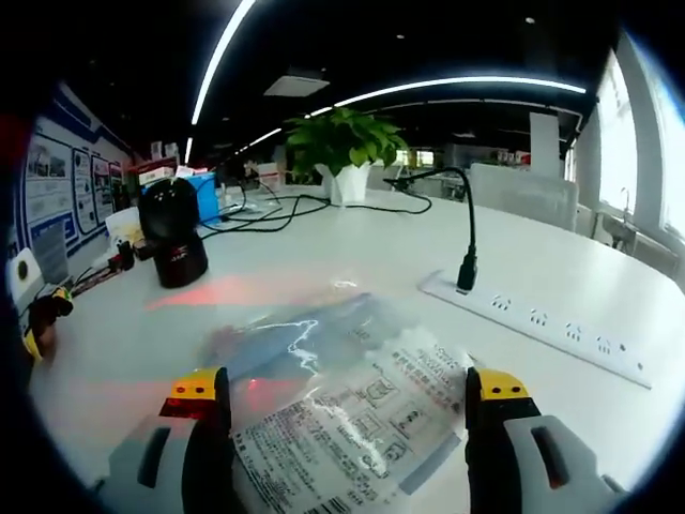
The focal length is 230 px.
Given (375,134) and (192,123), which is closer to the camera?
(375,134)

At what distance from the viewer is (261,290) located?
223 mm

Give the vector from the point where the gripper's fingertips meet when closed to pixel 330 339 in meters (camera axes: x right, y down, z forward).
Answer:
(-0.028, -0.008, 0.010)

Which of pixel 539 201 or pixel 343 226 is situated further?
pixel 539 201

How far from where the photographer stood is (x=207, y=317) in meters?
0.178

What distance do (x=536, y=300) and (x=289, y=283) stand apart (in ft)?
0.877

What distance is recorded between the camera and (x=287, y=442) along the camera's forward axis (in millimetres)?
74

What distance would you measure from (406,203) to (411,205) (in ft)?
0.052

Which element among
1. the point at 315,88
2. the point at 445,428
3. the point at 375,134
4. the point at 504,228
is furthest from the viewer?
the point at 315,88

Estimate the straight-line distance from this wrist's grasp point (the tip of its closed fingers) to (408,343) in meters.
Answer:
0.022

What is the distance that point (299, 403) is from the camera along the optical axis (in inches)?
3.72

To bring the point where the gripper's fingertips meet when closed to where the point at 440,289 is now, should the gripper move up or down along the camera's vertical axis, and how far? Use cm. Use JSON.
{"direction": "up", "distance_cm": 3.0}

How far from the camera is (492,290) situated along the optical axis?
206mm

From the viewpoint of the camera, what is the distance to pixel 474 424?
58 mm

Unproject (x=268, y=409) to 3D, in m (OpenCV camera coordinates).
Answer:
(-0.044, 0.073, 0.090)

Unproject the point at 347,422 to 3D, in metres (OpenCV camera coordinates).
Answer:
(-0.004, 0.071, 0.084)

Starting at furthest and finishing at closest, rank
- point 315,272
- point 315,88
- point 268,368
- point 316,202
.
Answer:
point 315,88 > point 316,202 > point 315,272 > point 268,368

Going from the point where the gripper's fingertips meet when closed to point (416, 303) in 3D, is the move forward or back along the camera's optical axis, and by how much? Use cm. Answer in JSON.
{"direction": "forward", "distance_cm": 7.0}

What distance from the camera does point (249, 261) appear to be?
0.956 ft

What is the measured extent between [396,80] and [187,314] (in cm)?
446.9

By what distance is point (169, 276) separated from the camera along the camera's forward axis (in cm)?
21.5

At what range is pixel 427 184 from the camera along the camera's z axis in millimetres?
3805

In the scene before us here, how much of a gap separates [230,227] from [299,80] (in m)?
3.812

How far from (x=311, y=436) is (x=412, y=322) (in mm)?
109

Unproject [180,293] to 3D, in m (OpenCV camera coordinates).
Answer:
(-0.213, 0.036, 0.212)

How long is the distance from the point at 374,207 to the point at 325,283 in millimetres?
408
